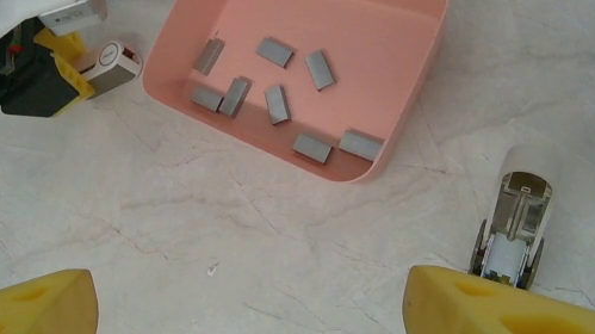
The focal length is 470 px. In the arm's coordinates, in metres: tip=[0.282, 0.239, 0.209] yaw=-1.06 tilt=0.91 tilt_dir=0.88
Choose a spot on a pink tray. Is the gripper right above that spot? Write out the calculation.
Pink tray: at (371, 12)
Going straight down, the gripper lands at: (400, 294)
Gap right in the picture ~ 0.005 m, after correcting for the viewing angle (in raw pixels, the point is left of the landing spot)
Gap up in the picture ~ 0.177 m
Picture right, in the arm's axes = (cos(yaw), sin(yaw)) = (cos(-1.06), sin(-1.06)) = (0.489, -0.872)
Picture up, in the arm's axes = (-sin(yaw), cos(yaw)) = (0.872, 0.489)
Move = gap right * picture right + gap up * picture up = 0.005 * (0.489, -0.872) + 0.177 * (0.872, 0.489) = (0.157, 0.082) m
New position = tip + move = (0.282, 0.239) + (0.157, 0.082) = (0.439, 0.321) m
Distance to move = sqrt(0.157**2 + 0.082**2) = 0.177 m
Lined up (within 0.02 m)? 0.177 >= 0.02, so no
